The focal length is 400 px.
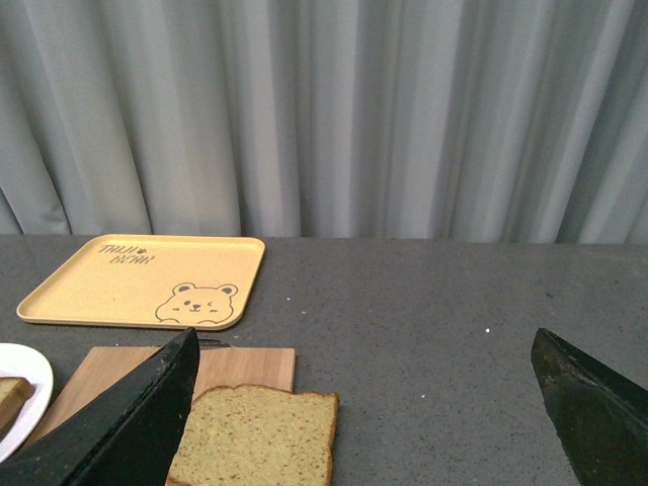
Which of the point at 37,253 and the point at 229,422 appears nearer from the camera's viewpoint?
the point at 229,422

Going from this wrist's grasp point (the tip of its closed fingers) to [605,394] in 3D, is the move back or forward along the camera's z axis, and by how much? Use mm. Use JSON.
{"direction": "back", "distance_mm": 25}

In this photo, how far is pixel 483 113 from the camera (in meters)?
0.650

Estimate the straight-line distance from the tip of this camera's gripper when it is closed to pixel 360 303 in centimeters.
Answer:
47.3

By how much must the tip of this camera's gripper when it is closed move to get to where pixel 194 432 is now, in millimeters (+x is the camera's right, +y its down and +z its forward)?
(-127, 147, 267)

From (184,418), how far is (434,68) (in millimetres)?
621

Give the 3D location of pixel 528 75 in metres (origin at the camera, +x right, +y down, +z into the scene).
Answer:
(0.298, -0.253, 0.585)

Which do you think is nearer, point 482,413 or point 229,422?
point 229,422

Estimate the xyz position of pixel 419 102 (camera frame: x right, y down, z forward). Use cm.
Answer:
(14.9, -22.7, 62.9)

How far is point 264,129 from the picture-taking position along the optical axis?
0.643m

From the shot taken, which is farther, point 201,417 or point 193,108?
point 193,108

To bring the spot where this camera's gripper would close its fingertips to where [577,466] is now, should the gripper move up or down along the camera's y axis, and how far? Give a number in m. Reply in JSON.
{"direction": "down", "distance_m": 0.023}

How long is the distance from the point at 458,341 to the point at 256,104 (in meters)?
0.452

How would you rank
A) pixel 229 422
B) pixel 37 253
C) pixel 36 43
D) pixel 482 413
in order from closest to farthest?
pixel 229 422 < pixel 482 413 < pixel 36 43 < pixel 37 253

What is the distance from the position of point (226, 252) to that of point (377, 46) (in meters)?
0.406

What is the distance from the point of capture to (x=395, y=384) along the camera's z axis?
17.42 inches

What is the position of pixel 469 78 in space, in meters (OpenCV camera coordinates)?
(0.224, -0.263, 0.622)

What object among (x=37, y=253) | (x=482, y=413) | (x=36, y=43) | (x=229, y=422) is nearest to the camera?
(x=229, y=422)

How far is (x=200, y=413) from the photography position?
1.264 feet

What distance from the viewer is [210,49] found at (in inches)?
22.98

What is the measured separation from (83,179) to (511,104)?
2.271 ft

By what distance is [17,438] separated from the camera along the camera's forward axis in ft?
1.199

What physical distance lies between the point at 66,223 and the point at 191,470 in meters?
0.592

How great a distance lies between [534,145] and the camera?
0.666m

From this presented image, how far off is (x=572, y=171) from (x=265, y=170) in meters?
0.510

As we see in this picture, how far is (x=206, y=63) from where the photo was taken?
1.927 ft

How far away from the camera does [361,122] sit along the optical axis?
0.645m
